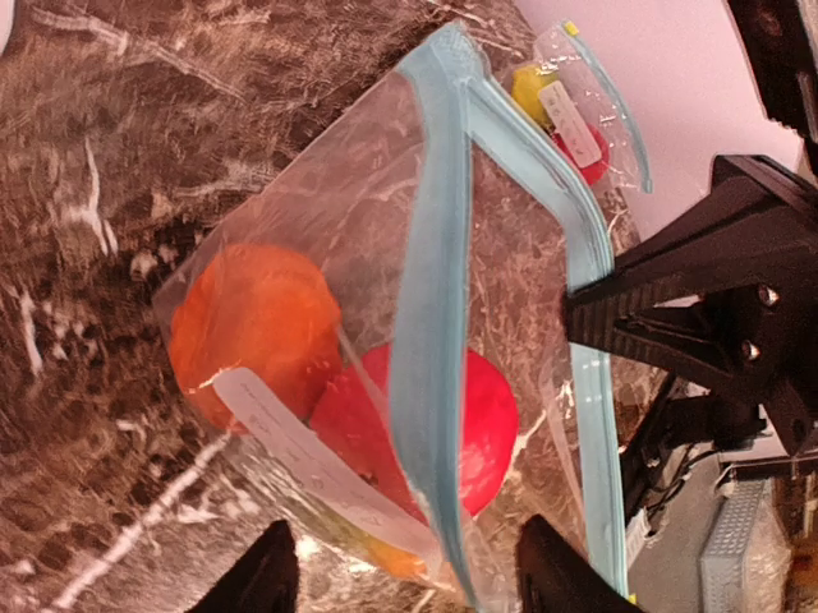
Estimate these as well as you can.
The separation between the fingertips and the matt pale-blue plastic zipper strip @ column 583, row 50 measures 43.3 cm.
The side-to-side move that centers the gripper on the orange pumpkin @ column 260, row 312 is 5.4 cm left.
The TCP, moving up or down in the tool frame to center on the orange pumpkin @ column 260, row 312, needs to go 2.2 cm up.
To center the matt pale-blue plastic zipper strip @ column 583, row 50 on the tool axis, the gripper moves 17.4 cm right and 17.4 cm up.
